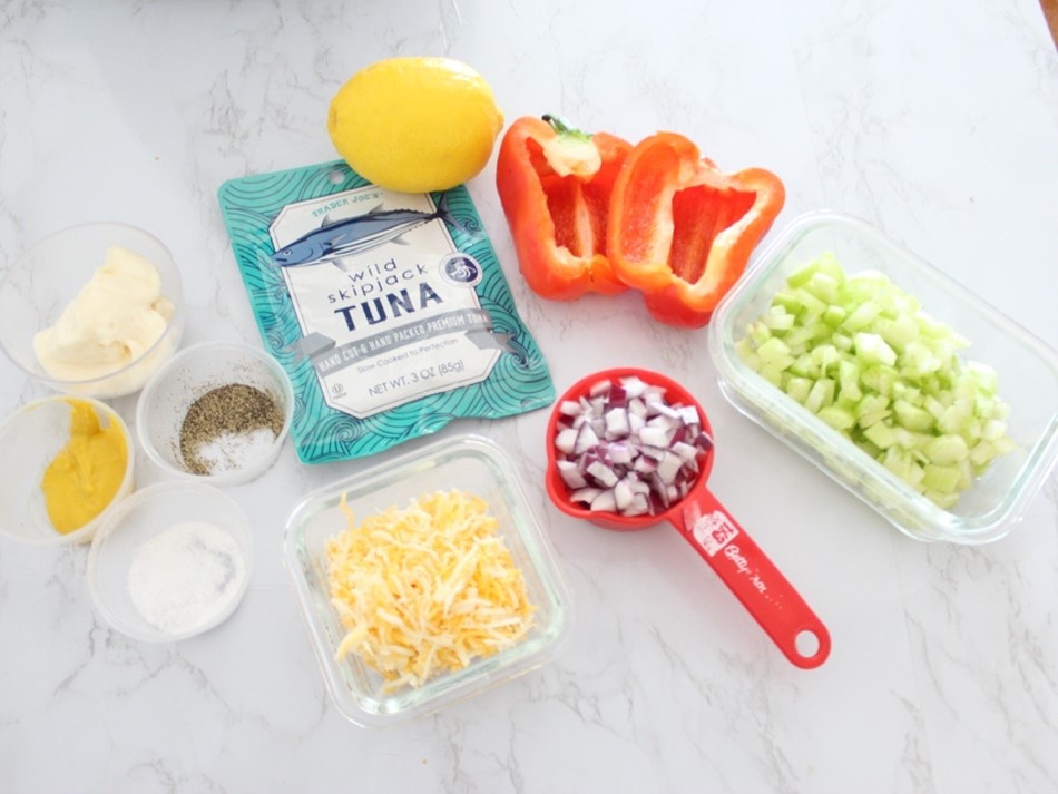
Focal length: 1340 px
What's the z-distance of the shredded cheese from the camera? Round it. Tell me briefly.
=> 0.58 m or so.
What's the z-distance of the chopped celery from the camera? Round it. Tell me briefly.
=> 0.62 m or so.
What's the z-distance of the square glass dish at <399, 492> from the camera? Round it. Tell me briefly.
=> 0.64 m or so.
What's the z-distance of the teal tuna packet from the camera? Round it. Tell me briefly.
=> 0.67 m or so.
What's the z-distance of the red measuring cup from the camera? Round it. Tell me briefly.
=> 0.61 m or so.
